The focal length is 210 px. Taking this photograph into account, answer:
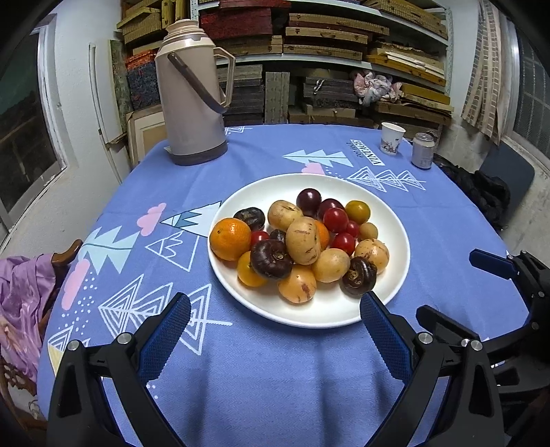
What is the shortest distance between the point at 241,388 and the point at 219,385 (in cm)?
2.2

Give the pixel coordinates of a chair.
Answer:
(66, 255)

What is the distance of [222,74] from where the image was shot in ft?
3.52

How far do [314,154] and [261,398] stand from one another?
19.65 inches

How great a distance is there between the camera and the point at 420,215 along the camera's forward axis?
326mm

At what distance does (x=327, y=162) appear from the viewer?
460mm

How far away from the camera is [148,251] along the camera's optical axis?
27.9 cm

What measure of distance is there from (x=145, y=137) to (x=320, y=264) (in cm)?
156.8

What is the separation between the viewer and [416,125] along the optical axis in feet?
3.86

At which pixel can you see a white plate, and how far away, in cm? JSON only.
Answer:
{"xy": [395, 224], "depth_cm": 26.3}

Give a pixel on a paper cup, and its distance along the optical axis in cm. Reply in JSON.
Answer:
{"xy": [392, 138], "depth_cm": 48.1}

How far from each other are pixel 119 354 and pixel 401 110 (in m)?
1.66

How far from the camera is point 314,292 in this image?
0.21 m

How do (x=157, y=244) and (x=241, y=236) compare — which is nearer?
(x=241, y=236)

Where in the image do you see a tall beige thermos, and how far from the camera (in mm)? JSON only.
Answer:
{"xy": [193, 93], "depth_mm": 360}

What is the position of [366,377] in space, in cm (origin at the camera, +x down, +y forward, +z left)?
(13.9, 15.7, -8.8)

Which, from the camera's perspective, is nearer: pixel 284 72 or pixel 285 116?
pixel 284 72

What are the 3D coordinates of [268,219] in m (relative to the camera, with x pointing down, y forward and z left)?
(-0.019, 0.268, 0.009)

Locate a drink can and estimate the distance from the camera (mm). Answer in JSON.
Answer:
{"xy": [424, 150], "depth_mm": 427}

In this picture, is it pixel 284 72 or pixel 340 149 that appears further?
pixel 284 72

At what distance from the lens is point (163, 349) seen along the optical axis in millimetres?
76

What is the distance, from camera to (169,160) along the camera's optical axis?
0.51 metres
